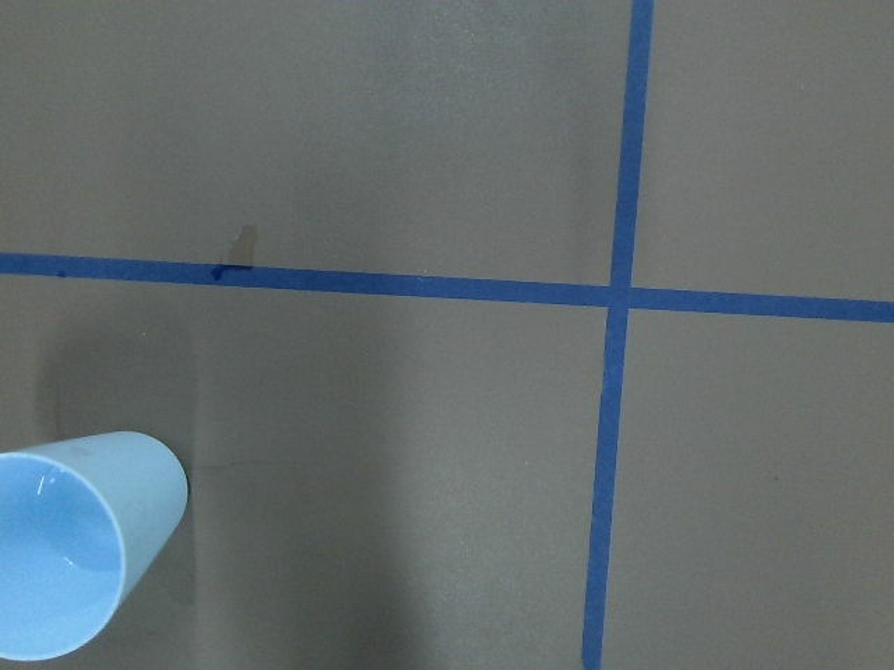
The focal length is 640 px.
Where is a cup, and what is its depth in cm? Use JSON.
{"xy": [70, 557], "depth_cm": 29.3}
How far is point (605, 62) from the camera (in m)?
0.297
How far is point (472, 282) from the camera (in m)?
0.305
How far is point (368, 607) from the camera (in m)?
0.316
